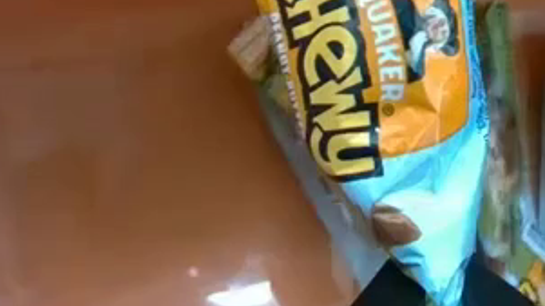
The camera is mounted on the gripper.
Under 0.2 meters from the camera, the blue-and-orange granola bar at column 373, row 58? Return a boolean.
true
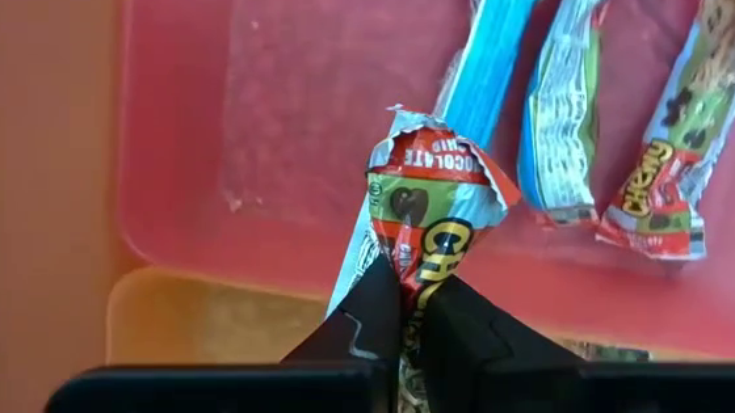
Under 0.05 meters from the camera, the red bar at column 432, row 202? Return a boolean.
false
